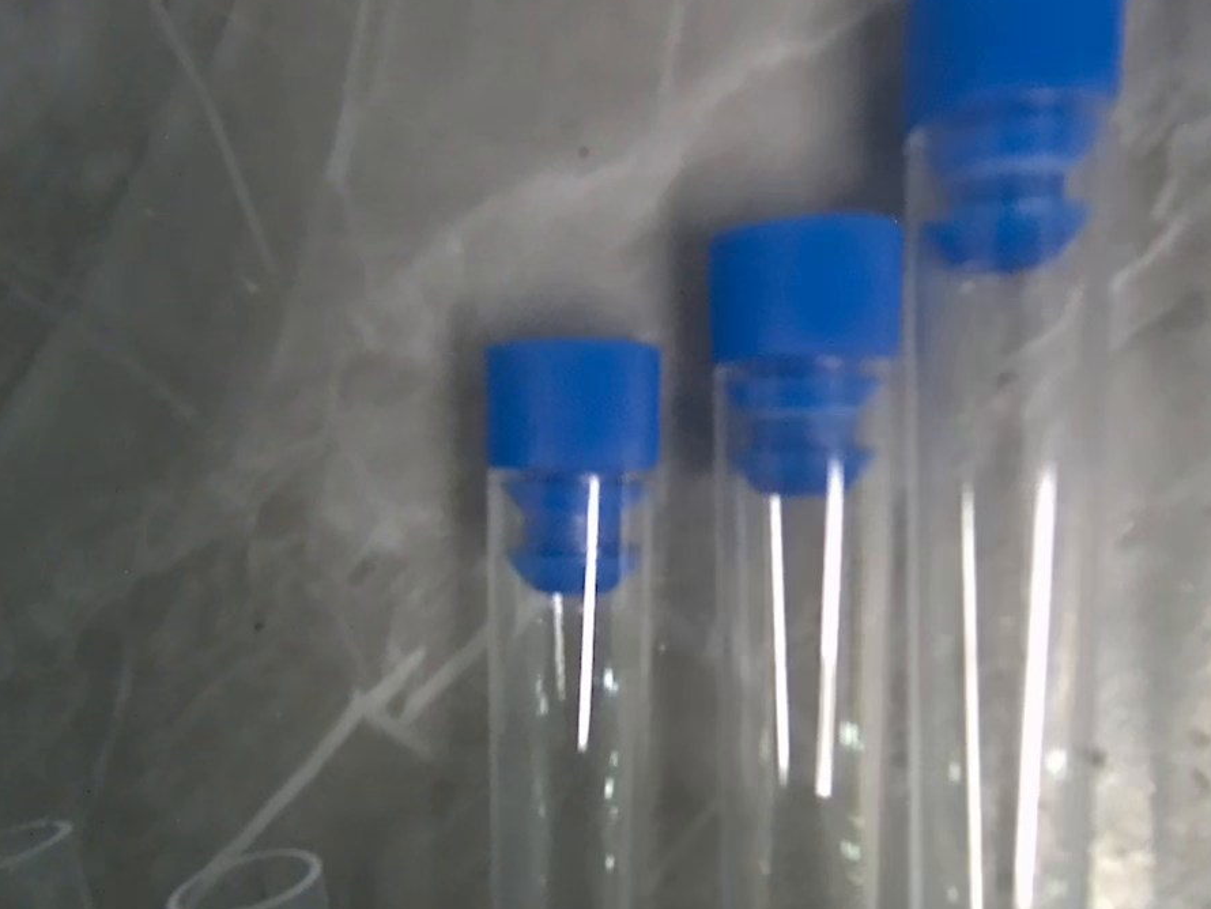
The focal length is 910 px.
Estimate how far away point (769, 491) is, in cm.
8.5
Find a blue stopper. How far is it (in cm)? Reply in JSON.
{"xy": [804, 276], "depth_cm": 7.5}
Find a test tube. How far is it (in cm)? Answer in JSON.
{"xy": [577, 396], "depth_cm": 8.0}
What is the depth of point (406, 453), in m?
0.09
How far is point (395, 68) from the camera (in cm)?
8.7
